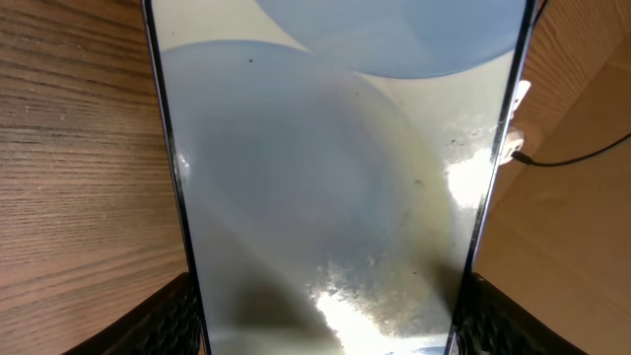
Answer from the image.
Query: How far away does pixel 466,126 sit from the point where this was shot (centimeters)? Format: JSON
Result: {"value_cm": 7}
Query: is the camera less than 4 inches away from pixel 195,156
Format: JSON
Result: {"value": true}
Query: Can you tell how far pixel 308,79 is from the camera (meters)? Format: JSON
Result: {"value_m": 0.07}
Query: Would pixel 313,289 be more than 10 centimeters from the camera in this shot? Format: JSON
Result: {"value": false}
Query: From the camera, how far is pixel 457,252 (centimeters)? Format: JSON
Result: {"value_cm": 8}
